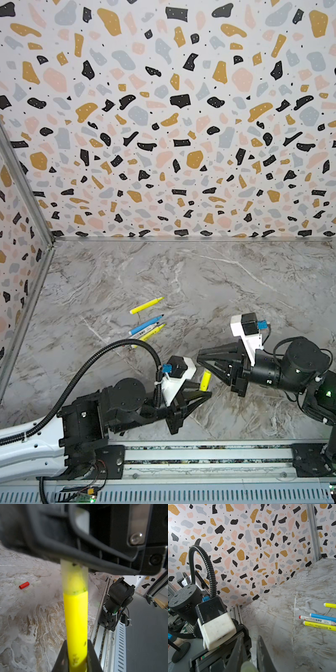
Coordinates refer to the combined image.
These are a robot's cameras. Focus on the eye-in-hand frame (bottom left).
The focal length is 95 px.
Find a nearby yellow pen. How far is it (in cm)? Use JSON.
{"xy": [76, 617], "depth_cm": 6.0}
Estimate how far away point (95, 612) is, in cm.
41.8
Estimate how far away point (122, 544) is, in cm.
6.7
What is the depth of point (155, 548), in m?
0.070
